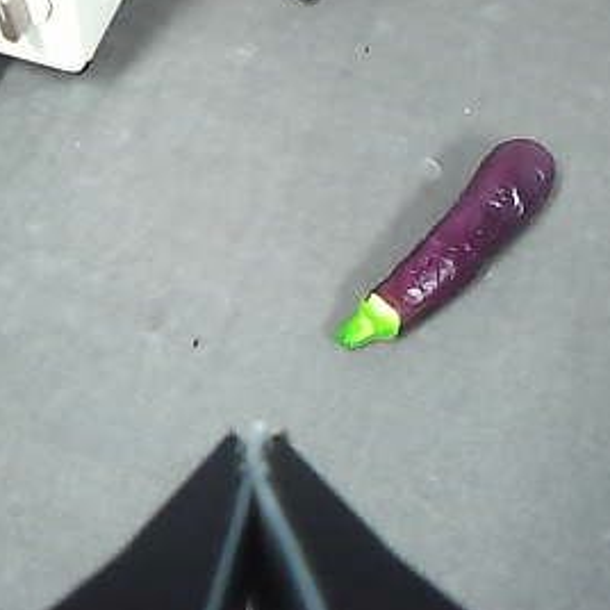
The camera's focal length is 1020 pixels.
Q1. Report the depth value at the eggplant at (508, 187).
(A) 93.4 cm
(B) 156.6 cm
(C) 55.7 cm
A1. (C)

Q2. Let's figure out how wide the eggplant at (508, 187) is.
(A) 3.2 cm
(B) 12.1 cm
(C) 6.2 cm
(D) 1.7 cm
A2. (A)

